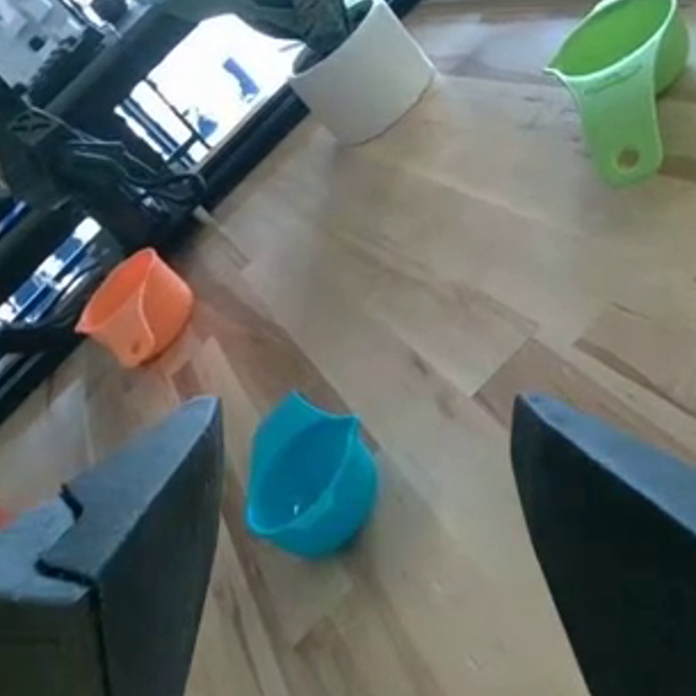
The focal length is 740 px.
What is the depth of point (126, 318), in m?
0.546
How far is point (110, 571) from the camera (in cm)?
6.0
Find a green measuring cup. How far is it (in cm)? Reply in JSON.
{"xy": [628, 23], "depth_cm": 38.6}
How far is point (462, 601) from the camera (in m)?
0.259
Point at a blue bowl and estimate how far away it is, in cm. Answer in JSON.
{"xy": [288, 491], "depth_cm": 33.5}
